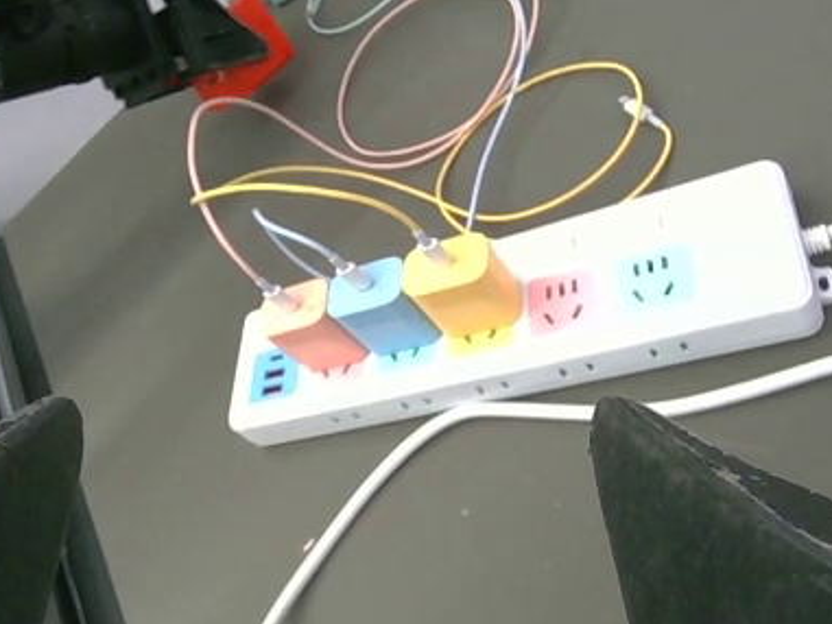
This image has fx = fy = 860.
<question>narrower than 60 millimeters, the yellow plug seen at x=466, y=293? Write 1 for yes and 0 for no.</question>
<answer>1</answer>
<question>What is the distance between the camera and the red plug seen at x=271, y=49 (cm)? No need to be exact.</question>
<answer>66 centimeters</answer>
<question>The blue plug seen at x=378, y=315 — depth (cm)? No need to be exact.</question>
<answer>41 centimeters</answer>
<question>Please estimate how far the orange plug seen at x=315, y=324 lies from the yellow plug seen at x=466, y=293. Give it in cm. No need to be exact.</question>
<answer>8 centimeters</answer>
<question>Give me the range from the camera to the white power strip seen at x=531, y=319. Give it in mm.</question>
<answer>401 millimeters</answer>
